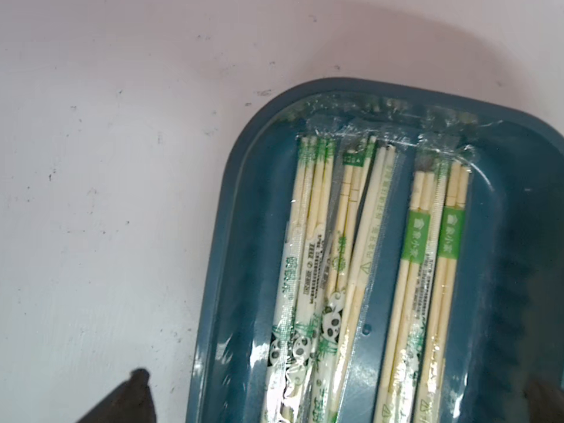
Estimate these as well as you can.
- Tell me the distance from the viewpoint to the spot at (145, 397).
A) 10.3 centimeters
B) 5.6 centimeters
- A
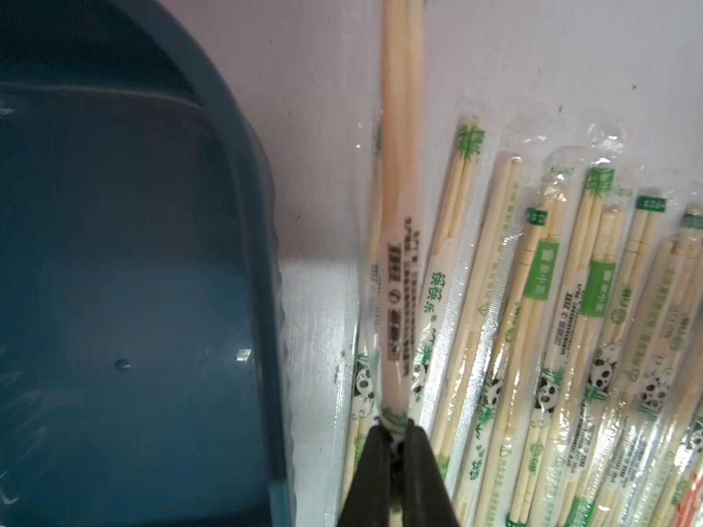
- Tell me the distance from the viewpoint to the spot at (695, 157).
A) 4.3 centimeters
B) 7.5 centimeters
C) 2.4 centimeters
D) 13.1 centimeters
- D
